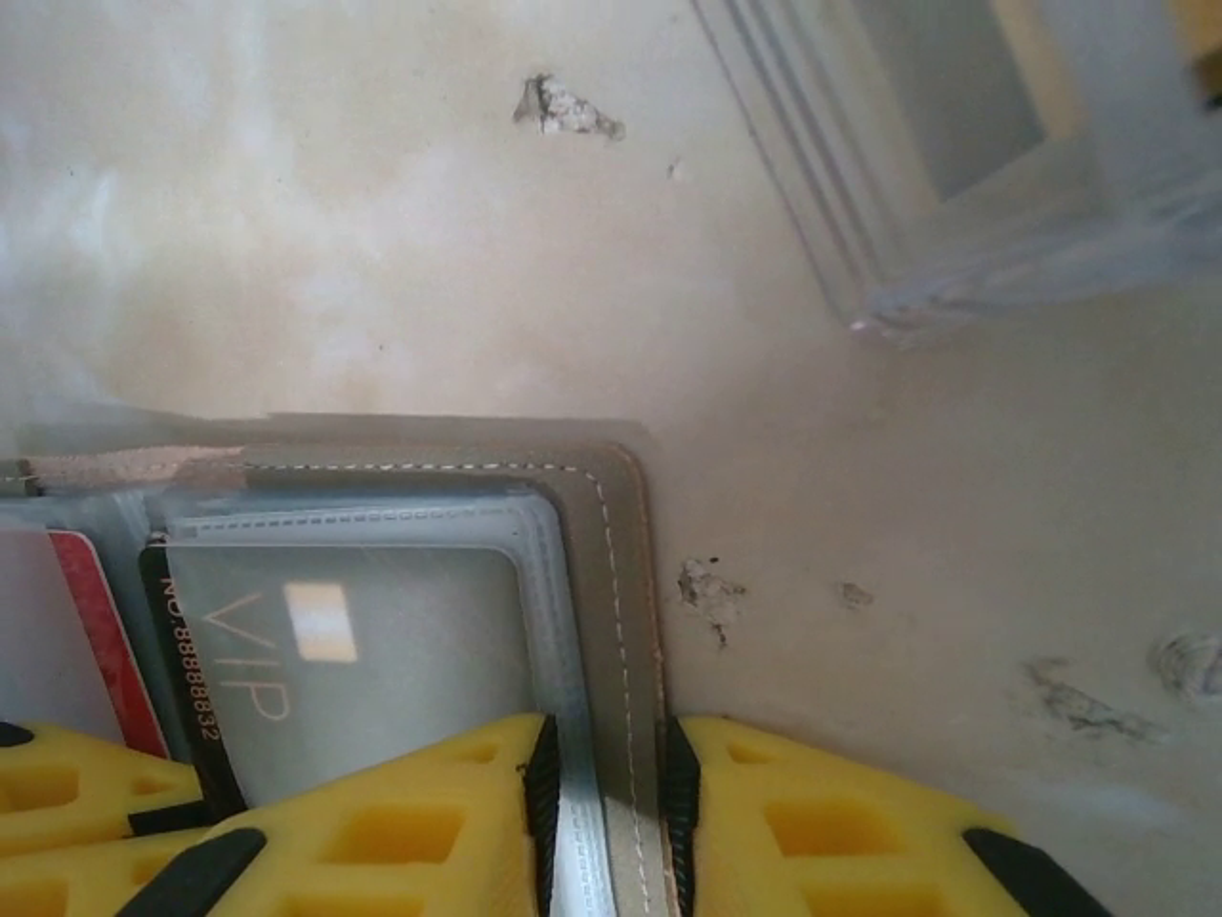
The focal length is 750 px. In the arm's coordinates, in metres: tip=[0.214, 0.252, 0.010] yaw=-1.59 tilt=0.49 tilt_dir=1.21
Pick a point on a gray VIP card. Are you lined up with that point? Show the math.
Gray VIP card: at (346, 658)
Where the gripper would land: (616, 750)
Gap right in the image ~ -0.035 m
Gap up in the image ~ 0.008 m
Image right, in the arm's axes = (cos(yaw), sin(yaw)) = (cos(-1.59), sin(-1.59)) = (-0.019, -1.000)
Image up, in the arm's axes = (-sin(yaw), cos(yaw)) = (1.000, -0.019)
Move = gap right * image right + gap up * image up = -0.035 * (-0.019, -1.000) + 0.008 * (1.000, -0.019) = (0.009, 0.035) m
Target = tip + move = (0.214, 0.252) + (0.009, 0.035) = (0.223, 0.287) m
Distance to move = sqrt(0.009**2 + 0.035**2) = 0.036 m
Lined up (within 0.02 m)? 0.036 >= 0.02, so no
